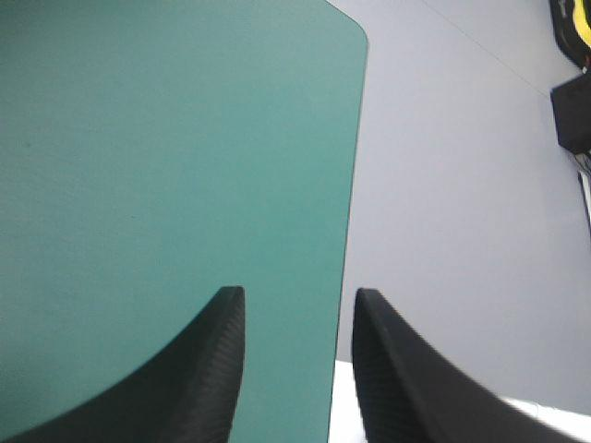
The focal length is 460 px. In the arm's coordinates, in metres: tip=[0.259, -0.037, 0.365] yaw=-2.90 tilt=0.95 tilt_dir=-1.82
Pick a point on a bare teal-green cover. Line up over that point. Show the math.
Bare teal-green cover: at (179, 133)
Going straight down, the gripper lands at: (76, 378)
Offset right in the image ≈ 0.048 m
Offset up in the image ≈ 0.229 m
Image right, in the arm's axes = (cos(yaw), sin(yaw)) = (cos(-2.90), sin(-2.90)) = (-0.971, -0.239)
Image up, in the arm's axes = (-sin(yaw), cos(yaw)) = (0.239, -0.971)
Move = offset right · image right + offset up · image up = 0.048 · (-0.971, -0.239) + 0.229 · (0.239, -0.971) = (0.008, -0.234) m
Target = tip + move = (0.259, -0.037) + (0.008, -0.234) = (0.267, -0.271) m
Distance to move = √(0.008² + (-0.234)²) = 0.234 m
Lined up before moving (within 0.02 m)? 0.234 ≥ 0.02, so no
